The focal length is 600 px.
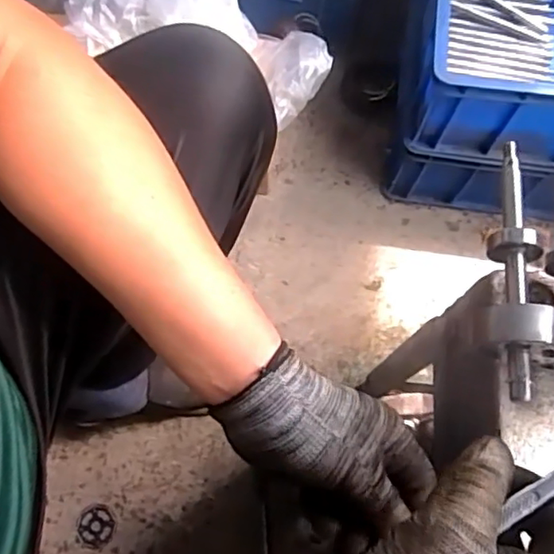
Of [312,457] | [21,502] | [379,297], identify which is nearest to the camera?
[312,457]

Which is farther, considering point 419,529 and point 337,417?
point 337,417

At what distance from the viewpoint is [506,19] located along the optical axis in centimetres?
82.4

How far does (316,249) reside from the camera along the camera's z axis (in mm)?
888

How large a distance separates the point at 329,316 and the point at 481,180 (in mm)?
303

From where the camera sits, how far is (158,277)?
0.34m

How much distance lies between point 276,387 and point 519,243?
6.39 inches

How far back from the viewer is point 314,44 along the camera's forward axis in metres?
0.80

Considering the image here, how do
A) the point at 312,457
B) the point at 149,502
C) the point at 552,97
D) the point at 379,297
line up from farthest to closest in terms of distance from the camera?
the point at 379,297 → the point at 149,502 → the point at 552,97 → the point at 312,457

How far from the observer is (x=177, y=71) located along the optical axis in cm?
41.4

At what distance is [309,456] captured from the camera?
338 millimetres

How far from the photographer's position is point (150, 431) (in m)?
0.79

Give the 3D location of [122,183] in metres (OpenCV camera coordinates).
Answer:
(-0.090, -0.054, 0.342)

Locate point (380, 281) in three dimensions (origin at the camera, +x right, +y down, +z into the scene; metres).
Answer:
(0.150, 0.006, 0.876)

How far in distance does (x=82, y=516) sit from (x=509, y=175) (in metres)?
0.65

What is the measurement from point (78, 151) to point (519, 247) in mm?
258

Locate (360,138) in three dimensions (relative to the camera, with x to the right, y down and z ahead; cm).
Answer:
(13.1, -21.8, 94.8)

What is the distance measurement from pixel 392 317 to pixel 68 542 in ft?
1.70

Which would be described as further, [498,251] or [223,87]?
[223,87]

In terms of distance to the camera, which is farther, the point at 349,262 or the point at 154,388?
the point at 349,262

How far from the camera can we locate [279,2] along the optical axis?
0.93 m

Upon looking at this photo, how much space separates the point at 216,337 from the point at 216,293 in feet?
0.09

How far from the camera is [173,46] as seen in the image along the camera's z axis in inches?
16.52
